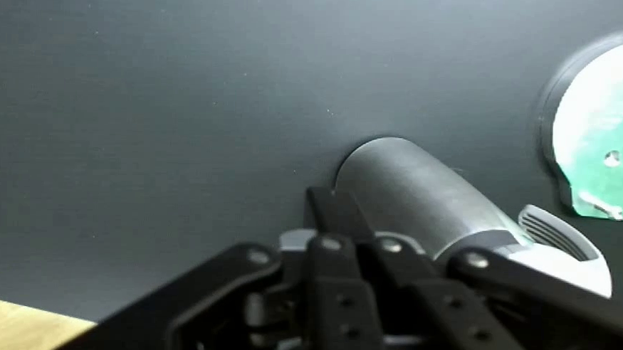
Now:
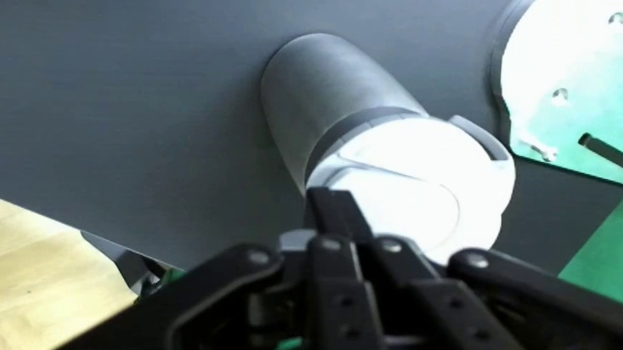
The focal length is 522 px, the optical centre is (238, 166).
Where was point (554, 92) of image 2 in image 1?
[606, 155]
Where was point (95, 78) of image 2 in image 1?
[186, 206]
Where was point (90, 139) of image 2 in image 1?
[186, 259]
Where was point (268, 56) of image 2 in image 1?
[338, 163]
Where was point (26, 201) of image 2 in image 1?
hidden
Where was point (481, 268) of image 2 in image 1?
on the gripper
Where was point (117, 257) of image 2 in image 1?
hidden
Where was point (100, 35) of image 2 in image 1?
[187, 169]
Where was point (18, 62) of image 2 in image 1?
[117, 203]
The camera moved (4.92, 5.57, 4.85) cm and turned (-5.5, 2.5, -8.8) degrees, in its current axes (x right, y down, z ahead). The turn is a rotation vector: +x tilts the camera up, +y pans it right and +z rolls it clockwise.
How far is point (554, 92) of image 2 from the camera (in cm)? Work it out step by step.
Same point in image 1: (606, 155)
Lens distortion: small
Corrected for the turn = (606, 155) rotated by (5.5, -2.5, 8.8) degrees = (575, 159)
Disparity in y = 159 - 92 = 67 px
Pixels from centre = 159 - 166 = -7 px
Depth = (focal length * move down - pixels from centre * move ahead) / disparity = (522 * 5.57 - (-7) * 4.85) / 67 = (2907.54 - (-33.95)) / 67 = 2941.49 / 67 = 43.9 cm
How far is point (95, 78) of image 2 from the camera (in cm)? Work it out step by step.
Same point in image 1: (186, 206)
Lens distortion: small
Corrected for the turn = (186, 206) rotated by (5.5, -2.5, 8.8) degrees = (161, 146)
Disparity in y = 146 - 78 = 68 px
Pixels from centre = 146 - 166 = -20 px
Depth = (focal length * move down - pixels from centre * move ahead) / disparity = (522 * 5.57 - (-20) * 4.85) / 68 = (2907.54 - (-97)) / 68 = 3004.54 / 68 = 44.2 cm
